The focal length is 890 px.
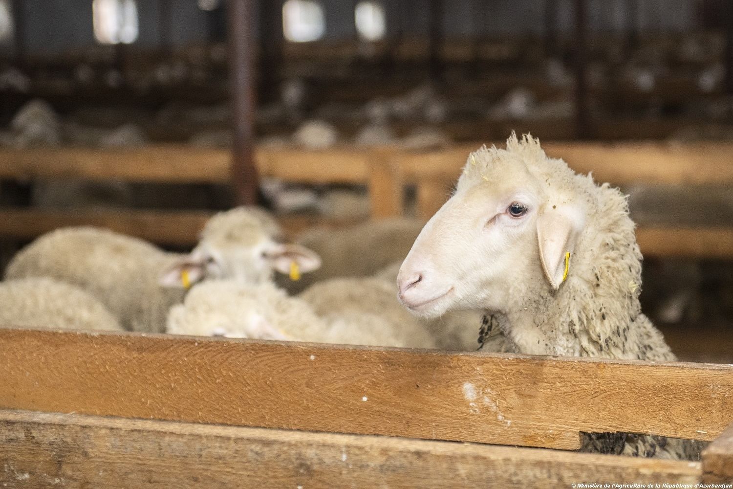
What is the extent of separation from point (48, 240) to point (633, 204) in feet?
12.3

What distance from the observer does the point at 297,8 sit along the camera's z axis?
93.9 feet

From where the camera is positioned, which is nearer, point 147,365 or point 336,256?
point 147,365

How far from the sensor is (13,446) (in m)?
1.82

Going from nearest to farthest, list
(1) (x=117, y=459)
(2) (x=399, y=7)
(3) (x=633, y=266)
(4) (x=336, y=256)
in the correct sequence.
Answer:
(1) (x=117, y=459) < (3) (x=633, y=266) < (4) (x=336, y=256) < (2) (x=399, y=7)

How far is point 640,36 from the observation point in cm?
2017

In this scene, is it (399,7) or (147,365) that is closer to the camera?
(147,365)

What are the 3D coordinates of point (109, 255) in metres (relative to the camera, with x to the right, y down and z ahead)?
(-1.10, 0.05, 3.79)

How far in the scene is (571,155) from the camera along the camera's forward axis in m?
4.59

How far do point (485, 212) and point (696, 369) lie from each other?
23.1 inches

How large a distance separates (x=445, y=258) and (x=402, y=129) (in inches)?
252

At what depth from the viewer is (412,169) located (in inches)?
188

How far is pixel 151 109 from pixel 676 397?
11253 mm

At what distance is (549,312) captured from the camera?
2168mm

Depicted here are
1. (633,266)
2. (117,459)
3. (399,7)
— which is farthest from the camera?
(399,7)

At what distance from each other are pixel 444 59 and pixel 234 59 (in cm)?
1449

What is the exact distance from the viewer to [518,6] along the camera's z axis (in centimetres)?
2664

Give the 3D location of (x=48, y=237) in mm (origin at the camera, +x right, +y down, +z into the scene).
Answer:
(-1375, -29, 3842)

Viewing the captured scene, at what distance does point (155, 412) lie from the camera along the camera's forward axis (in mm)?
1918

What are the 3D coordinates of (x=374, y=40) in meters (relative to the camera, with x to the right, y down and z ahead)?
(0.17, -4.56, 19.84)

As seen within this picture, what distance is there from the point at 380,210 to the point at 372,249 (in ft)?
2.28

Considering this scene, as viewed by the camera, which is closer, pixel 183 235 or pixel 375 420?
pixel 375 420

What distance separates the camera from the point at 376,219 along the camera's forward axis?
4.66 metres
